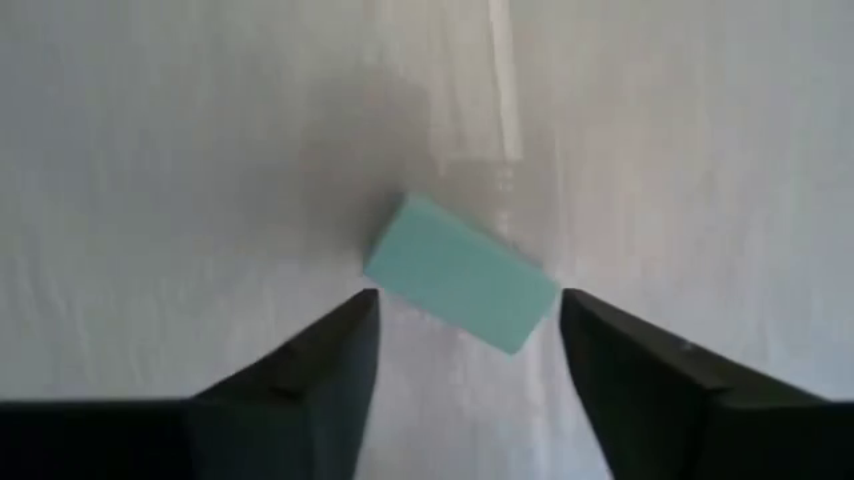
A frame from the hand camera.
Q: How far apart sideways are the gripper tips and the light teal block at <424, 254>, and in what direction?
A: Around 1.1 centimetres left.
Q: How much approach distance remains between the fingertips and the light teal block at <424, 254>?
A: Approximately 3.8 centimetres.
